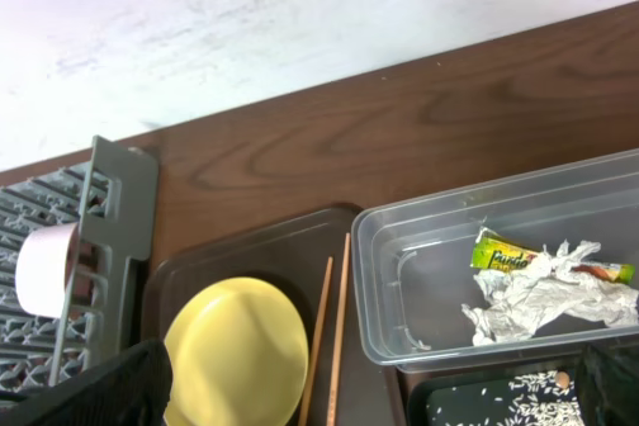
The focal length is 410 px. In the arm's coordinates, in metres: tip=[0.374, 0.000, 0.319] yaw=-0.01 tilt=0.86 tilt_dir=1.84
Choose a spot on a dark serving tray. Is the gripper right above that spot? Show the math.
Dark serving tray: pixel (279, 254)
Where the gripper would land: (474, 392)
Gap right in the image ≈ -0.213 m
Gap up in the image ≈ 0.152 m
Image right, in the arm's axes = (cos(yaw), sin(yaw)) = (cos(-0.01), sin(-0.01)) = (1.000, -0.010)
Image up, in the arm's axes = (-sin(yaw), cos(yaw)) = (0.010, 1.000)
Move = gap right × image right + gap up × image up = -0.213 × (1.000, -0.010) + 0.152 × (0.010, 1.000) = (-0.211, 0.154) m
Goal = tip + move = (0.374, 0.000) + (-0.211, 0.154) = (0.163, 0.154) m
Length of the move = √((-0.211)² + 0.154²) = 0.261 m
Lined up (within 0.02 m)? 0.261 ≥ 0.02, so no
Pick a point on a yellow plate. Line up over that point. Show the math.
Yellow plate: pixel (237, 335)
Where the gripper would land: (474, 392)
Gap right in the image ≈ -0.257 m
Gap up in the image ≈ 0.059 m
Image right, in the arm's axes = (cos(yaw), sin(yaw)) = (cos(-0.01), sin(-0.01)) = (1.000, -0.010)
Image up, in the arm's axes = (-sin(yaw), cos(yaw)) = (0.010, 1.000)
Move = gap right × image right + gap up × image up = -0.257 × (1.000, -0.010) + 0.059 × (0.010, 1.000) = (-0.256, 0.062) m
Goal = tip + move = (0.374, 0.000) + (-0.256, 0.062) = (0.118, 0.062) m
Length of the move = √((-0.256)² + 0.062²) = 0.263 m
Lined up before the move (within 0.02 m)? 0.263 ≥ 0.02, so no
